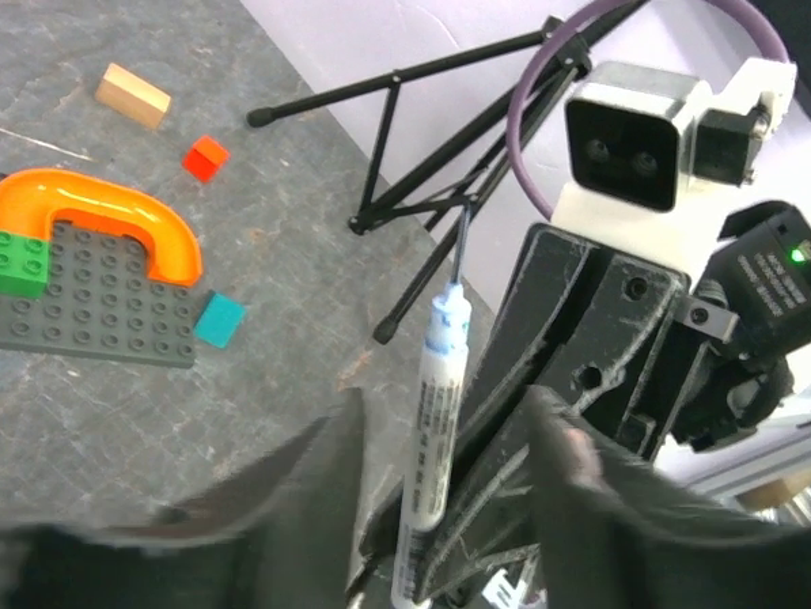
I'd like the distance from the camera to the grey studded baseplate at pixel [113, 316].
approx. 38.1 cm
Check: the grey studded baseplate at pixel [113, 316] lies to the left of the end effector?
yep
